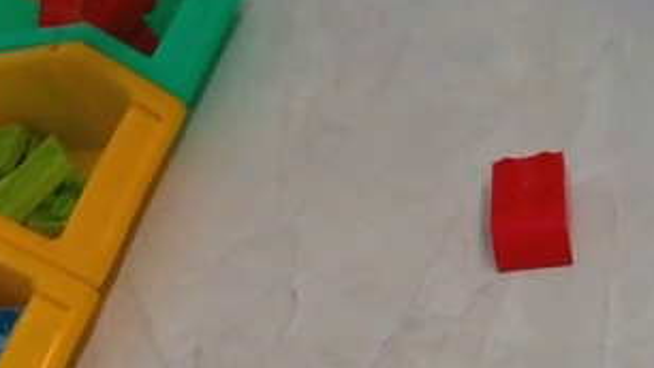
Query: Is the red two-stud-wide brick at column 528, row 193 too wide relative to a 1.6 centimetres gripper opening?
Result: Yep
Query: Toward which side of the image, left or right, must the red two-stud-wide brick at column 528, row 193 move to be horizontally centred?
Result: left
